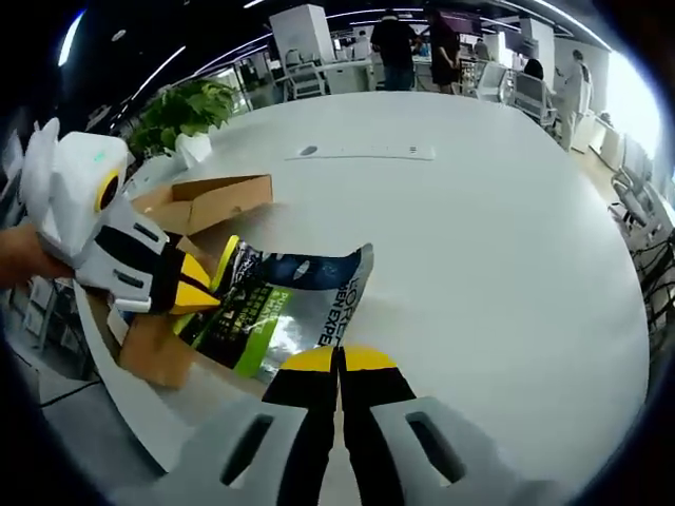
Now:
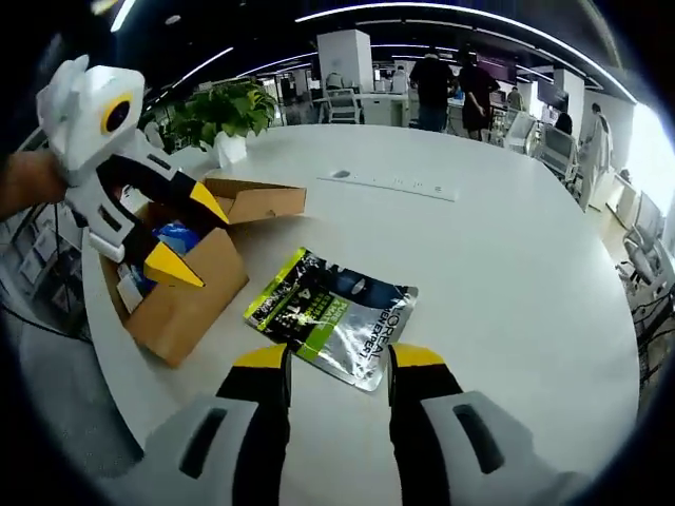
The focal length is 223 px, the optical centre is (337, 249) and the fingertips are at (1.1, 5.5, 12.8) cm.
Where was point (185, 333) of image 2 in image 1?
[178, 354]
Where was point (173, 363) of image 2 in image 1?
[174, 385]
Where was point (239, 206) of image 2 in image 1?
[200, 211]
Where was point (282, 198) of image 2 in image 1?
[246, 191]
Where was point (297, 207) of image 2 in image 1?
[264, 196]
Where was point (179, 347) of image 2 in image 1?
[176, 369]
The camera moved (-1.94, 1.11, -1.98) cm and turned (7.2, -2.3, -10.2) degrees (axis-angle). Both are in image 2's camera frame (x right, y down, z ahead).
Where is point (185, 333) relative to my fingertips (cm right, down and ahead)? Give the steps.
Same point in image 1: (178, 354)
Lens distortion: too large to triangulate
Depth ≈ 18.5 cm
Right of the camera ≈ -16.4 cm
Down from the camera ≈ 9.1 cm
From the fingertips = (right, down, depth) - fingertips = (-16.4, 9.1, 18.5) - (1.1, 5.5, 12.8) = (-17.5, 3.6, 5.7) cm
Would the fingertips close on that exact spot? no
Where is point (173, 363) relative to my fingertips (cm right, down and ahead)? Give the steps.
Same point in image 1: (174, 385)
Lens distortion: too large to triangulate
Depth ≈ 16.9 cm
Right of the camera ≈ -17.9 cm
Down from the camera ≈ 12.5 cm
From the fingertips = (right, down, depth) - fingertips = (-17.9, 12.5, 16.9) - (1.1, 5.5, 12.8) = (-19.0, 7.0, 4.1) cm
Would the fingertips close on that exact spot? no
